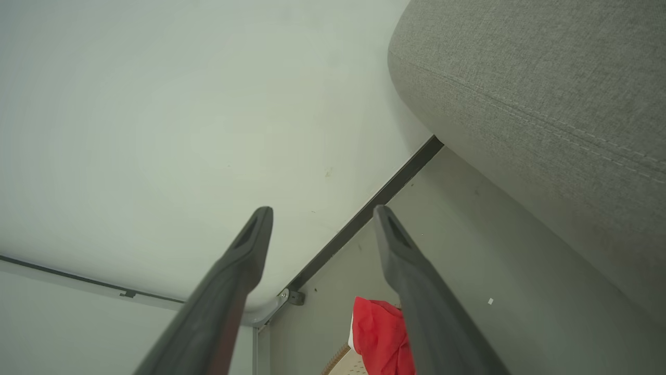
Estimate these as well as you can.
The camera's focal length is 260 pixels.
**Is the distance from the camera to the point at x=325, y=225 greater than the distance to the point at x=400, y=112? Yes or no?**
Yes.

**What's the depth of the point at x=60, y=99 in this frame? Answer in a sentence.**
The depth is 43.0 centimetres.

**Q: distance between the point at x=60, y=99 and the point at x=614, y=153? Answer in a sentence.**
It's about 74.2 centimetres.

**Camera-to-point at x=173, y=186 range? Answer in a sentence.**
The camera is 58.3 centimetres from the point at x=173, y=186.

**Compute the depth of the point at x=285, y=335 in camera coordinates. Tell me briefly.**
About 88.5 centimetres from the camera.

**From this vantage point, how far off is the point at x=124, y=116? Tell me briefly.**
Approximately 47.2 centimetres.

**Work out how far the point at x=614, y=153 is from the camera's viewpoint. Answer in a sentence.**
That's 14.2 centimetres.

